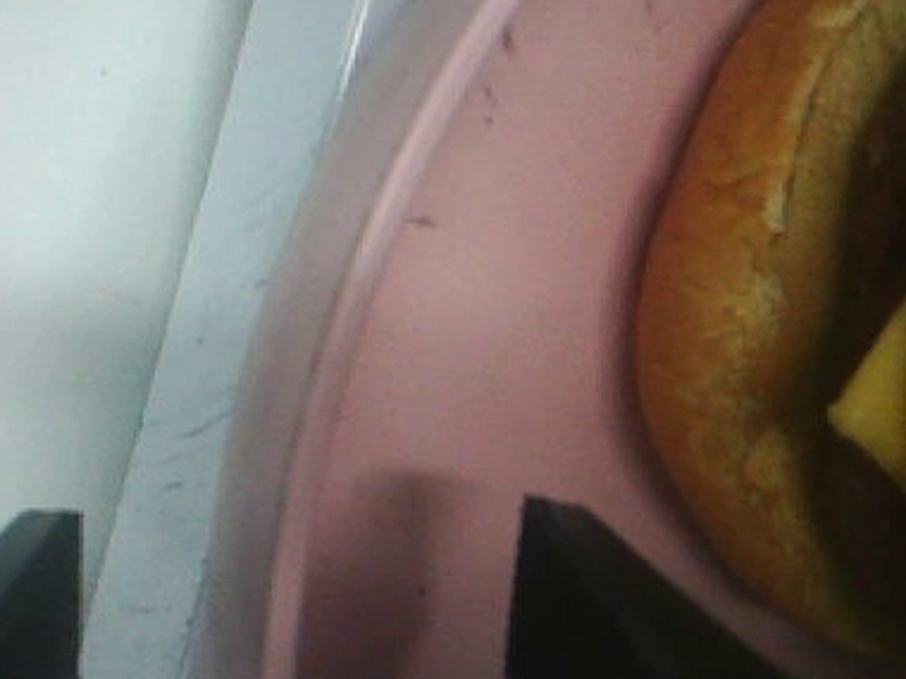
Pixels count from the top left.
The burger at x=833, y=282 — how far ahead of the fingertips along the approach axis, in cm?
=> 4.5
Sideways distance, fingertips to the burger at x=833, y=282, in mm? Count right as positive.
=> 71
